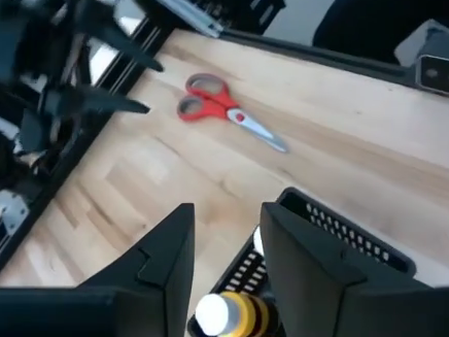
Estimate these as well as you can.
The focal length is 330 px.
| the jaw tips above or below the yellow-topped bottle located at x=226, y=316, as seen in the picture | above |
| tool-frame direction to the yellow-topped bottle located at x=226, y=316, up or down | down |
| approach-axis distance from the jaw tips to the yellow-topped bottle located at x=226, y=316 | 0.079 meters |
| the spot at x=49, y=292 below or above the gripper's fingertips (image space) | below |
